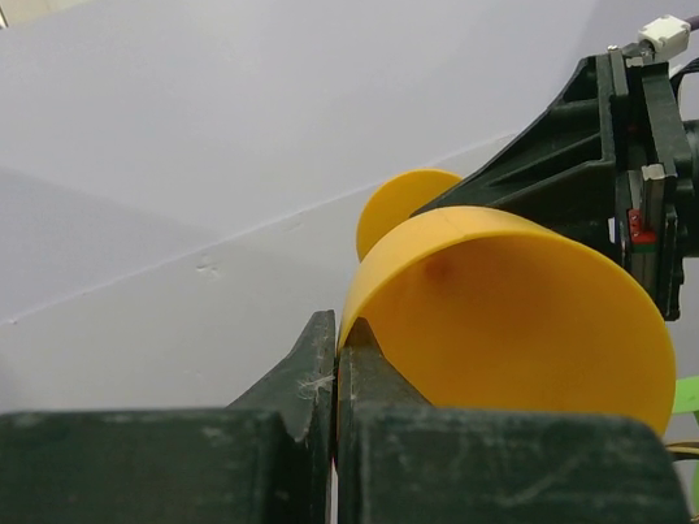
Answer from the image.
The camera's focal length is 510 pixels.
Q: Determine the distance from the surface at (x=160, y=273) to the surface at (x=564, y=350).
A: About 57.4 centimetres.
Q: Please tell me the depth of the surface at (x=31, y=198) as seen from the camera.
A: About 62.8 centimetres.
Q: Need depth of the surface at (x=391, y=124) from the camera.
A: About 67.7 centimetres.
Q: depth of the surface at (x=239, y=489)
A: About 3.5 centimetres.
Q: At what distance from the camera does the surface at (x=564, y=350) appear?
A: About 15.7 centimetres.
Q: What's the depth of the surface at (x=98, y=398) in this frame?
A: About 62.9 centimetres.
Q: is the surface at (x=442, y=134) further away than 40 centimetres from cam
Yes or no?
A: Yes.
